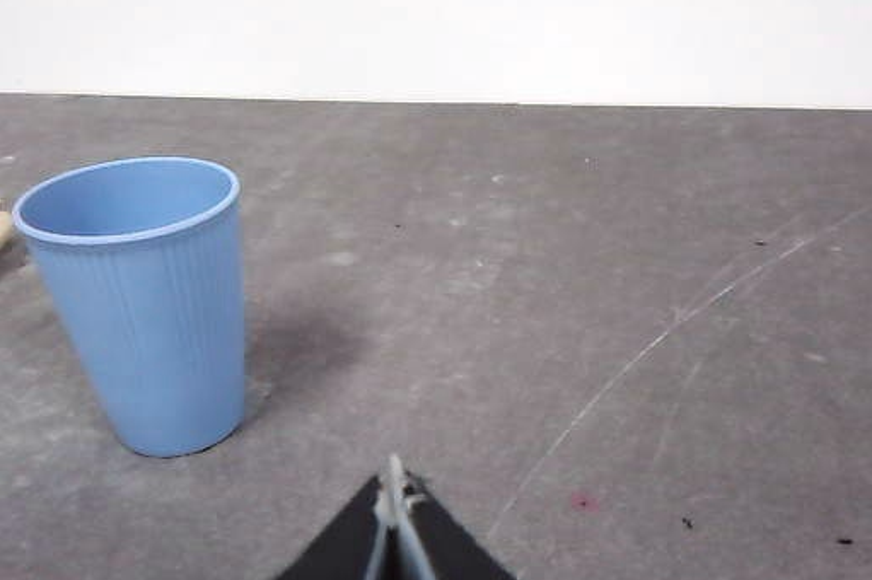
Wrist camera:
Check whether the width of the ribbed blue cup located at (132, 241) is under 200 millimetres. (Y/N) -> Y
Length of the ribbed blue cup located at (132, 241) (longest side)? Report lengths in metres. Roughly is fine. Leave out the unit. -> 0.12
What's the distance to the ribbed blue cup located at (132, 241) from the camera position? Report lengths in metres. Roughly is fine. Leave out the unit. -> 0.25
